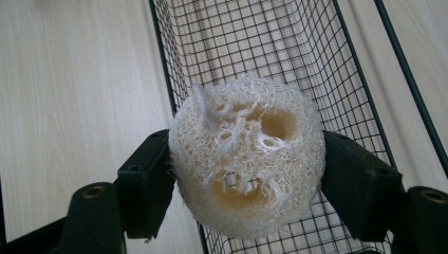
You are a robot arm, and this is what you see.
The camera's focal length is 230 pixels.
Question: the loofah at 247,144, width
(in metres) A rough figure will do. Answer in a sentence.
Answer: The breadth of the loofah at 247,144 is about 0.05 meters.

Question: Tell me the distance between the camera and the loofah at 247,144. (in metres) A rough figure will do. Answer in a sentence.
Answer: Relative to the camera, the loofah at 247,144 sits at a depth of 0.08 meters.

